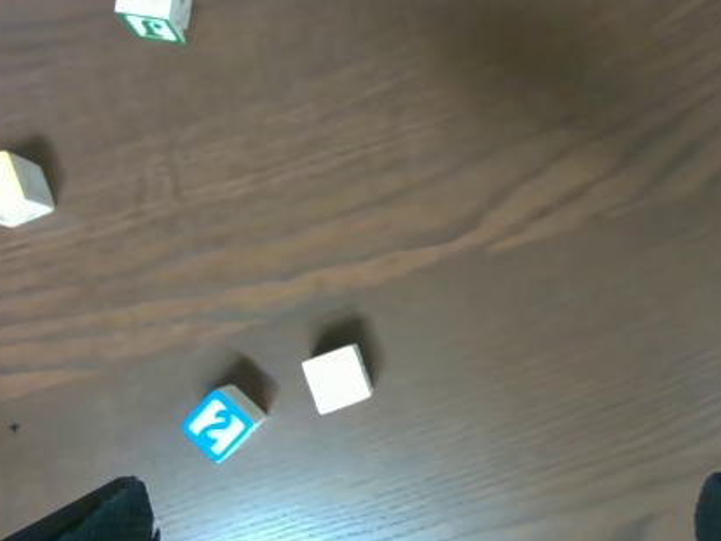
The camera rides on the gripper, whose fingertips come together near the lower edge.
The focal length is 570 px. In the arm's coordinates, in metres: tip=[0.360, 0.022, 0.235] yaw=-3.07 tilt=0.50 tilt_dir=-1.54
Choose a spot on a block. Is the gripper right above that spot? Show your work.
Block: pixel (7, 192)
Spot straight below the gripper: (408, 399)
Gap right in the picture ≈ -0.220 m
Gap up in the picture ≈ 0.114 m
Picture right, in the arm's axes = (cos(yaw), sin(yaw)) = (cos(-3.07), sin(-3.07)) = (-0.997, -0.072)
Picture up, in the arm's axes = (-sin(yaw), cos(yaw)) = (0.072, -0.997)
Move = gap right × picture right + gap up × picture up = -0.220 × (-0.997, -0.072) + 0.114 × (0.072, -0.997) = (0.228, -0.098) m
Goal = tip + move = (0.360, 0.022) + (0.228, -0.098) = (0.588, -0.076) m
Length of the move = √(0.228² + (-0.098)²) = 0.248 m
Lined up (within 0.02 m)? 0.248 ≥ 0.02, so no
